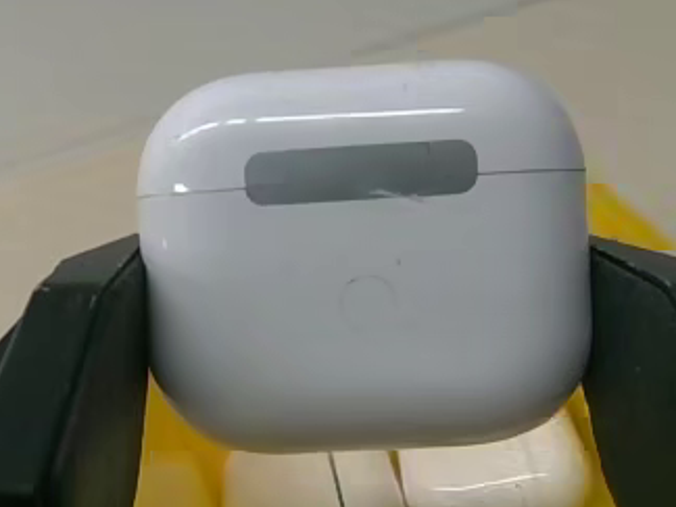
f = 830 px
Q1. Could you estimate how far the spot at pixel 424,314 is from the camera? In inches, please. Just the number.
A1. 3.4

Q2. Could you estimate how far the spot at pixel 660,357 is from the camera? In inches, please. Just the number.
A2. 3.1

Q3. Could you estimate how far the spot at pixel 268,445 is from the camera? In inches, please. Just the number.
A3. 3.6

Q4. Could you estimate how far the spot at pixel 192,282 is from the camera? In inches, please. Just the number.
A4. 3.4

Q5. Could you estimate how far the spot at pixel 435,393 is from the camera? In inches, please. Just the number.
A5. 3.5

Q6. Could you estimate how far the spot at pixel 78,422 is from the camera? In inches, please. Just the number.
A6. 2.5

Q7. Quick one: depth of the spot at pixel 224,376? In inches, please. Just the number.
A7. 3.4

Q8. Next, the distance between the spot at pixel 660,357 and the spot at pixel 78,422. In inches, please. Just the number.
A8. 2.0

